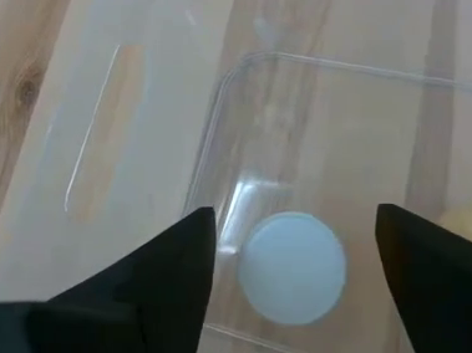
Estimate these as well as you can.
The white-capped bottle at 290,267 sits 15 millimetres from the gripper's fingertips.
